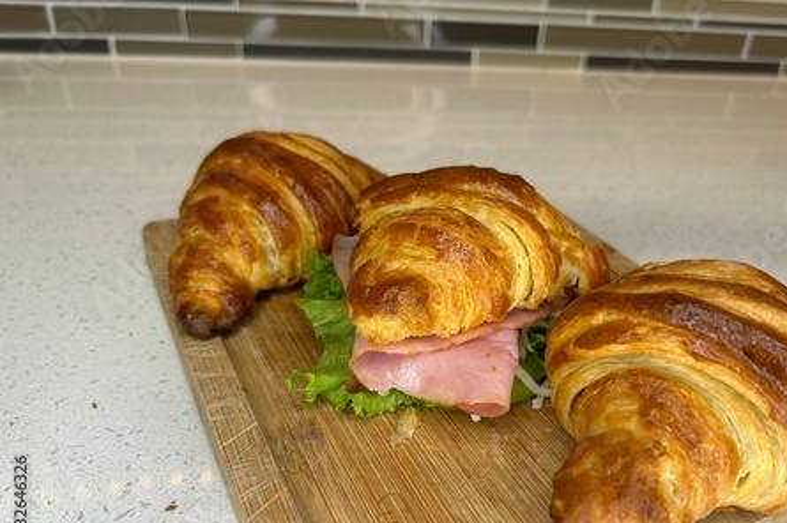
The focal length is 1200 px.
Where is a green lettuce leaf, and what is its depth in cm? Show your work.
Location: (342, 348)
Opposite edges: (317, 336), (540, 382)
Span in pixels = sqrt((540 - 317)**2 + (382 - 336)**2) = 228 px
Actual span ~ 10.1 cm
Depth = focal length * actual span / span in pixels = 1200 * 10.1 / 228 = 53.2 cm
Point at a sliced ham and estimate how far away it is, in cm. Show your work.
Location: (444, 357)
Opposite edges: (356, 336), (515, 375)
Span in pixels = sqrt((515 - 356)**2 + (375 - 336)**2) = 164 px
Actual span ~ 6.8 cm
Depth = focal length * actual span / span in pixels = 1200 * 6.8 / 164 = 49.8 cm
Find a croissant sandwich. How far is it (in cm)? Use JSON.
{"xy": [692, 409], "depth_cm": 43.8}
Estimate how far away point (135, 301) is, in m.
0.595
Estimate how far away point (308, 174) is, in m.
0.578
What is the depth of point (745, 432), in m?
0.439
